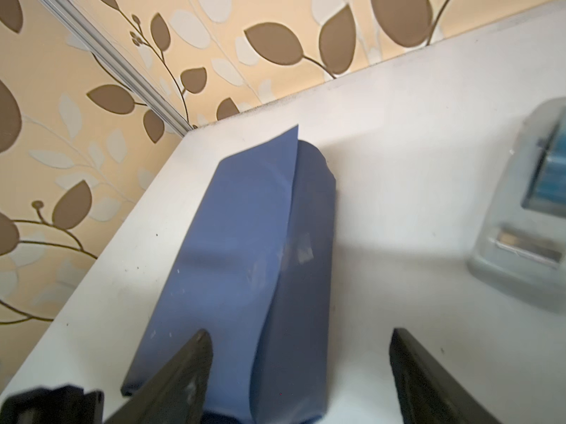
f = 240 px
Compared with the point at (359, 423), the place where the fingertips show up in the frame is higher.
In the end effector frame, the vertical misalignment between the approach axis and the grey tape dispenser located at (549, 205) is 2.7 centimeters up.
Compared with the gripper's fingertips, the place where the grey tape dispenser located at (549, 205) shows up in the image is higher.
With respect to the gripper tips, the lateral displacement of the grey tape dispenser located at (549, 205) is 14.3 centimeters right.
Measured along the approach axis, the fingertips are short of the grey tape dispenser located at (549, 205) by 5.8 centimeters.
